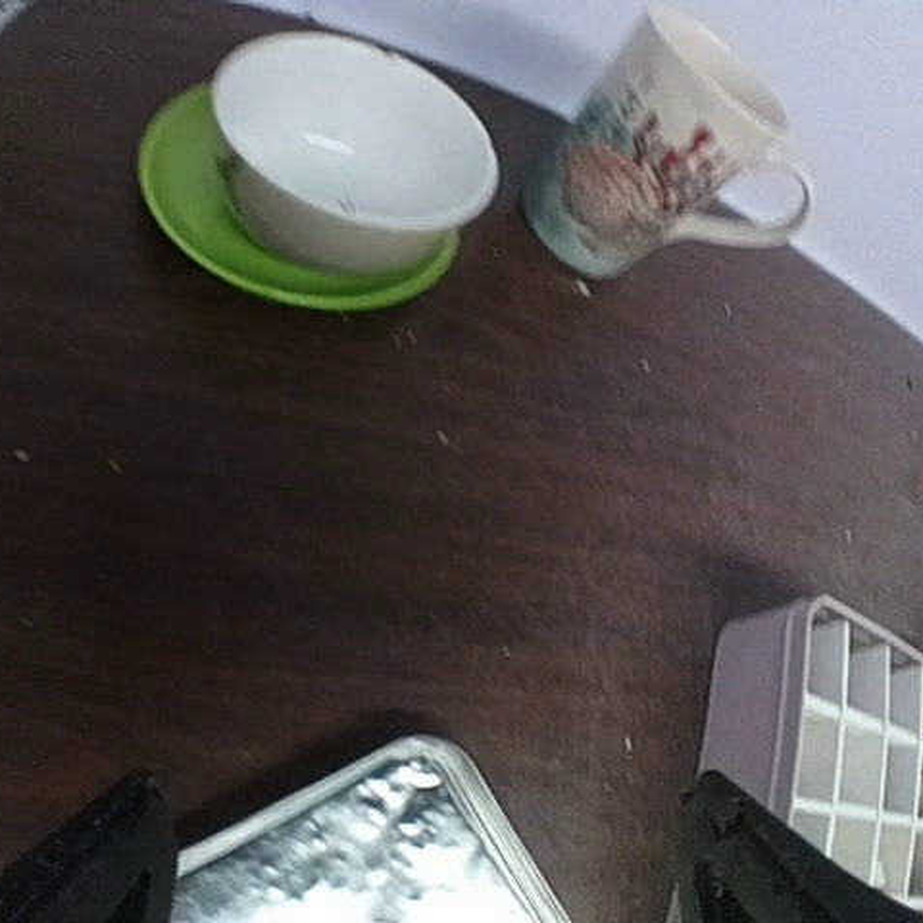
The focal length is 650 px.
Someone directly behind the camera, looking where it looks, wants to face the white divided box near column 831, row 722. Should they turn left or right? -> right
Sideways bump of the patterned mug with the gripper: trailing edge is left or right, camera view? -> left
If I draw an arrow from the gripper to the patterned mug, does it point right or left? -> right
